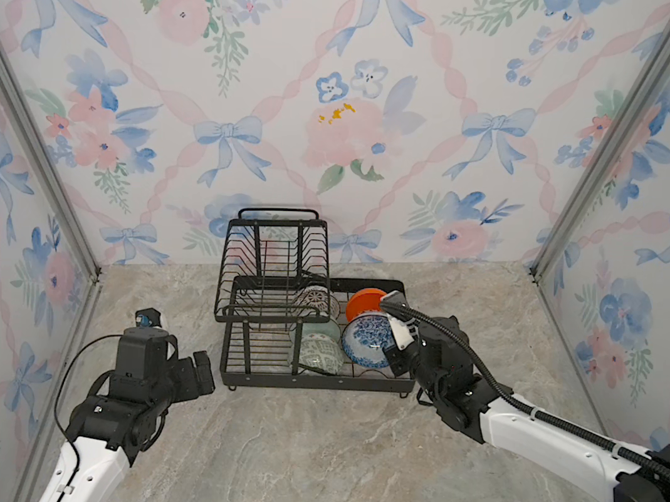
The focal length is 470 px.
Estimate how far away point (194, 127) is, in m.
0.971
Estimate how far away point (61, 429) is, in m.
0.513
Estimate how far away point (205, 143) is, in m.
0.999
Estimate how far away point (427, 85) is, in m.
0.909
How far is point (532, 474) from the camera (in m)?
0.889
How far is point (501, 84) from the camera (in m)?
0.907
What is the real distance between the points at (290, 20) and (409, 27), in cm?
21.4
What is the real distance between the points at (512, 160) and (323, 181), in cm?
41.7
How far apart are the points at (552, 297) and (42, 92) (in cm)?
127.3
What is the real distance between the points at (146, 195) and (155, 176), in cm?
5.8
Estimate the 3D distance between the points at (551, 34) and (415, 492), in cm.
86.8
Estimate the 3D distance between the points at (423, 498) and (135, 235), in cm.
89.3
